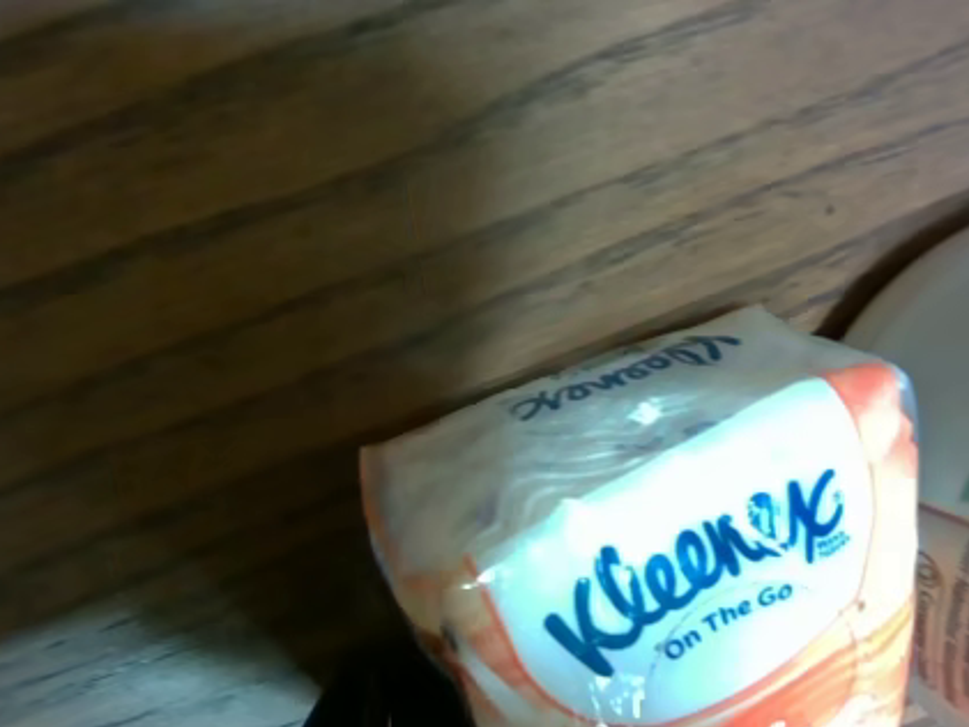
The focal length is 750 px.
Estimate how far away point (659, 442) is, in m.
0.069
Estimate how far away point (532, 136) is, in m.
0.076
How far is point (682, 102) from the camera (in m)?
0.079
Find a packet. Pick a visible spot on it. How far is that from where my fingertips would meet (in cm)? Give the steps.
Where the fingertips would meet: pixel (394, 685), depth ≈ 9.5 cm
Packet: pixel (641, 521), depth ≈ 6.7 cm
Forward = object depth - fingertip depth = 6.7 - 9.5 = -2.8 cm
Right of the fingertips ≈ 2.2 cm
Down from the fingertips ≈ -2.5 cm
Straight-line distance = sqrt(forward^2 + right^2 + down^2) = sqrt((-2.8)^2 + 2.2^2 + (-2.5)^2) = 4.4 cm
